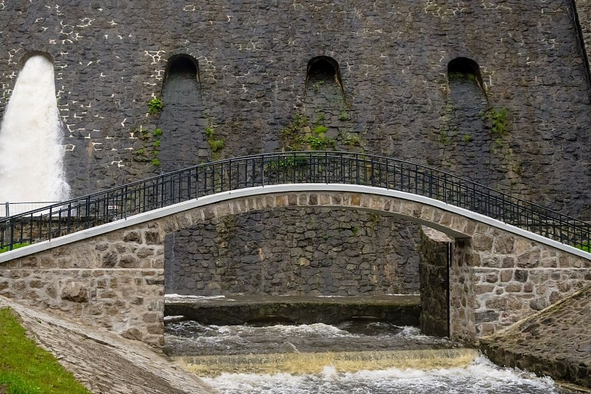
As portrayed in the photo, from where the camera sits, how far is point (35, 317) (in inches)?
420

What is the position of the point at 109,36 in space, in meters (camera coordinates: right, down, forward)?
(-5.50, -4.76, 21.92)

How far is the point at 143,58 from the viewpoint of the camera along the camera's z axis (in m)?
21.8

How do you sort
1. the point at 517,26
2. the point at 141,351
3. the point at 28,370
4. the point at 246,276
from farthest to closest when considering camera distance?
the point at 517,26
the point at 246,276
the point at 141,351
the point at 28,370

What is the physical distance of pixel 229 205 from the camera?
13.4 m

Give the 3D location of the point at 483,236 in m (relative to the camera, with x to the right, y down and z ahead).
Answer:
(3.58, 0.74, 14.06)

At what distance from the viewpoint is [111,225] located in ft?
42.0

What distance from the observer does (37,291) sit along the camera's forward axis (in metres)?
12.3

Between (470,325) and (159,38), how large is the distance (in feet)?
42.5

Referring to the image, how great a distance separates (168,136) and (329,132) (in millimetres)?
4561

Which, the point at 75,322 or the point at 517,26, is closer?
the point at 75,322

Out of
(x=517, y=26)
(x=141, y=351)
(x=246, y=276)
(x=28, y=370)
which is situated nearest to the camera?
(x=28, y=370)

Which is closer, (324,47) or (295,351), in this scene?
(295,351)

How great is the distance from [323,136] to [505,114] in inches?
216

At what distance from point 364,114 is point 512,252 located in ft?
27.6

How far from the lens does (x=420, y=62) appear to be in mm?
22266

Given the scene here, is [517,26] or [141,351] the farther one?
[517,26]

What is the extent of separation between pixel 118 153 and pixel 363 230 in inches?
281

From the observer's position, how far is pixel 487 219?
1404cm

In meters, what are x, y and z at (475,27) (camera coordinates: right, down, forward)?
(5.54, -5.22, 22.77)

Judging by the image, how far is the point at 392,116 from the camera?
21500 mm

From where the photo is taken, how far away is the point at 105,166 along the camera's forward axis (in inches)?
803

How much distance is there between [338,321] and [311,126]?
6567 millimetres
